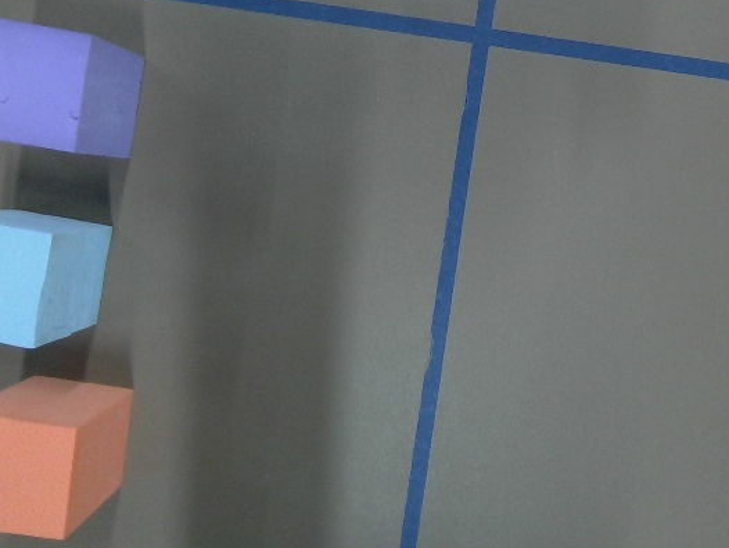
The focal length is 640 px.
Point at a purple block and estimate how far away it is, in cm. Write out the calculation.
Location: (69, 83)
Endpoints: (56, 149), (73, 33)
Size in pixels = √((73 - 56)² + (149 - 33)²) = 117 px
Actual size ≈ 5.9 cm
Depth = focal length · actual size / size in pixels = 640 · 5.9 / 117 = 32.3 cm
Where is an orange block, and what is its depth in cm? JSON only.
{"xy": [63, 429], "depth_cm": 32.5}
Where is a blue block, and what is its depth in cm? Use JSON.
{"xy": [53, 257], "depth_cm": 32.4}
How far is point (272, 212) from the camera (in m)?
0.383
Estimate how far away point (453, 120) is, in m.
0.384
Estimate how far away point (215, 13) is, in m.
0.378
